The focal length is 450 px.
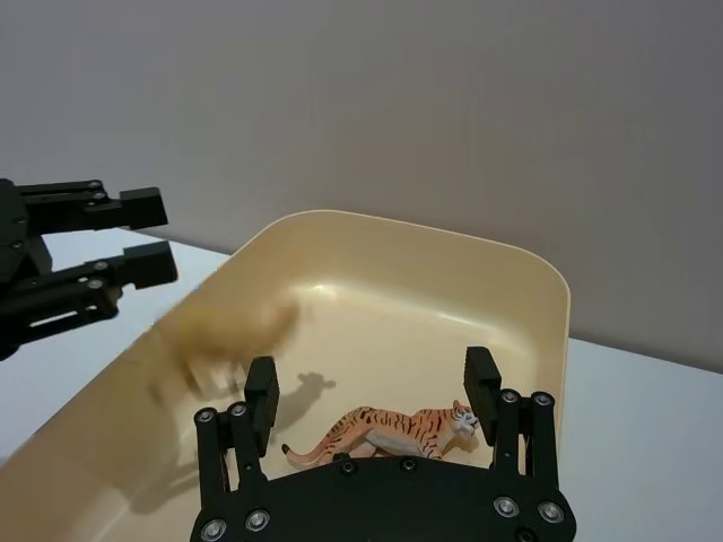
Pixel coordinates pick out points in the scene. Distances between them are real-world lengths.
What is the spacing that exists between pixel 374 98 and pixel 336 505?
0.272 metres

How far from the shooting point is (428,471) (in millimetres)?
119

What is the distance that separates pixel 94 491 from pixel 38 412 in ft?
0.521

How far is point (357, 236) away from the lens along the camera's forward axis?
0.380 metres

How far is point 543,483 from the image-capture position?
0.116m

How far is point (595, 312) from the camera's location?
345mm

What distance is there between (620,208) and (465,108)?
0.393 feet

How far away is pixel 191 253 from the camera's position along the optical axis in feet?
1.711

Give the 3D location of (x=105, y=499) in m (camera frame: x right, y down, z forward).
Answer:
(-0.154, 0.138, 0.266)

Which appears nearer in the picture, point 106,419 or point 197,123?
point 106,419

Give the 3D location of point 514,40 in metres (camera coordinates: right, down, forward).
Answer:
(0.088, -0.133, 0.254)

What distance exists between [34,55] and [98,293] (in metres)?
0.392

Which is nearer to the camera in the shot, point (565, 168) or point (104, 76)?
point (565, 168)

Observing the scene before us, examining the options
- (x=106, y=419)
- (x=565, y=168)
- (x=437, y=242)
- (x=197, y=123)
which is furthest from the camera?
(x=197, y=123)

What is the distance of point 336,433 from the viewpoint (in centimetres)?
28.7

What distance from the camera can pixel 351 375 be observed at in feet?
1.153

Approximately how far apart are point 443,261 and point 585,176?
4.69 inches

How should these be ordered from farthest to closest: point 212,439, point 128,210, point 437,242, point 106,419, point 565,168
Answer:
point 437,242 → point 565,168 → point 106,419 → point 128,210 → point 212,439

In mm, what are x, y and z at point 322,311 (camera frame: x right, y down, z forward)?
(-35, 36, 403)

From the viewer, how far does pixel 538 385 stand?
0.317m

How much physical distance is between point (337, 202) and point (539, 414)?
0.915 ft

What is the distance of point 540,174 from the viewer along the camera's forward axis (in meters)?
0.296

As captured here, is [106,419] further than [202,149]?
No
